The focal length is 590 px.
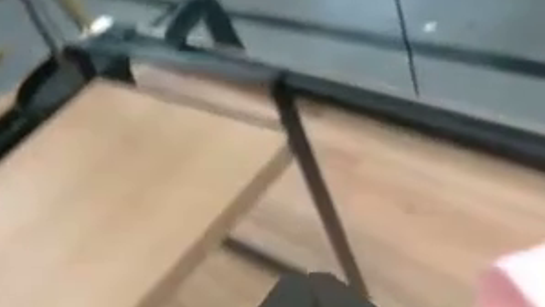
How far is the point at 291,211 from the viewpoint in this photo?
1.554 ft

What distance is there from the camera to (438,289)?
368mm

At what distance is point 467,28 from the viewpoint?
2183mm

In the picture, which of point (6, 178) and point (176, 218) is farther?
point (6, 178)

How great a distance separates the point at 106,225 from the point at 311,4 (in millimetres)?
2574

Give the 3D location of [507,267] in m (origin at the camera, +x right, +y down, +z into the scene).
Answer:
(0.116, 0.057, 0.293)

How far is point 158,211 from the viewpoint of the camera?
289mm

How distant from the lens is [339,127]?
1.740 ft

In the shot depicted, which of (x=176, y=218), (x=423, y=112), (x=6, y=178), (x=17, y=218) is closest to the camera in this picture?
(x=176, y=218)

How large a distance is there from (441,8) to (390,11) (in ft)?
0.665

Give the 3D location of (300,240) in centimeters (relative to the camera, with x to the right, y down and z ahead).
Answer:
(2.1, 6.6, 44.5)

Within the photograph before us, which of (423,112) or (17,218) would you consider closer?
(17,218)

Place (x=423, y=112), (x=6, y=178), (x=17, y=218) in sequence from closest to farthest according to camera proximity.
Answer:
(x=17, y=218)
(x=6, y=178)
(x=423, y=112)

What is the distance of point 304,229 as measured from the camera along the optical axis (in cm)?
45.1

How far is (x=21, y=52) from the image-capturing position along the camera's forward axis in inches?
134.48

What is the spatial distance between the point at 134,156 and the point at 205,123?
4.5 cm

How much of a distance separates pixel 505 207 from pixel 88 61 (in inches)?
16.66

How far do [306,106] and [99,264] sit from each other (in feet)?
1.094

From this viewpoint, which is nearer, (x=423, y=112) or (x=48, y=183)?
(x=48, y=183)

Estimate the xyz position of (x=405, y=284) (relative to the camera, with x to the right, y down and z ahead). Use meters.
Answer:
(0.085, 0.085, 0.380)

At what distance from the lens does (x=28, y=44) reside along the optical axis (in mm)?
3475

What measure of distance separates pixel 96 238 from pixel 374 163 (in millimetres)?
254

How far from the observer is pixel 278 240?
0.454 meters
